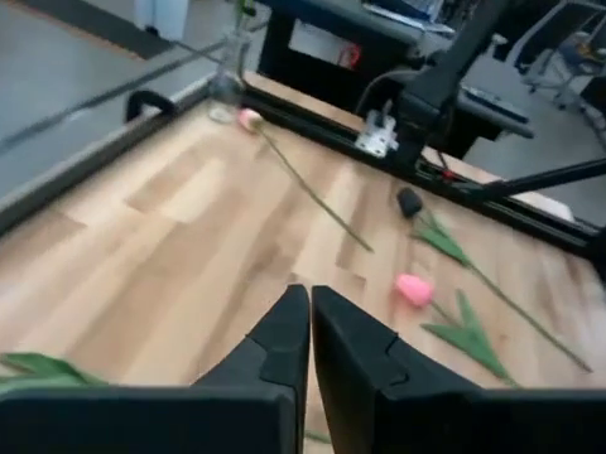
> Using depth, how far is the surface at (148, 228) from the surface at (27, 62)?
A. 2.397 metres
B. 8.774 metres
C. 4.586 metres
A
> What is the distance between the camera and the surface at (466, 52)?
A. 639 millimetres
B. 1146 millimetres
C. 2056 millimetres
A
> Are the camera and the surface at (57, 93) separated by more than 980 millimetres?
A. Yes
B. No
A
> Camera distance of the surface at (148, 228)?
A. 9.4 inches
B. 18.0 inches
B
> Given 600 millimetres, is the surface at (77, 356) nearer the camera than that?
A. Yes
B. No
A
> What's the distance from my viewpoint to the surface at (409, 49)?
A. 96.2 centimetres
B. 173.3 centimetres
A
